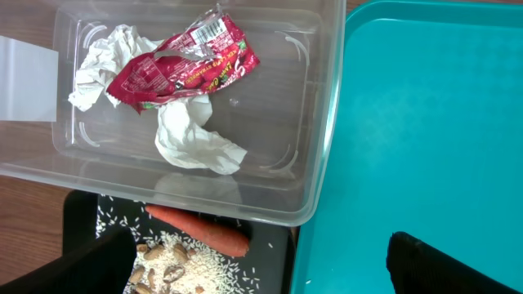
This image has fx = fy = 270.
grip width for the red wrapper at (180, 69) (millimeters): 59
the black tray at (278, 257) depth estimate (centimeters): 30.9
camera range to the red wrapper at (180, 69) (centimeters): 26.0
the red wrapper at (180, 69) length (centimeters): 12.7
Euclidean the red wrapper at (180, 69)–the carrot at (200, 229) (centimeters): 17.3
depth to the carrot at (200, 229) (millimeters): 299
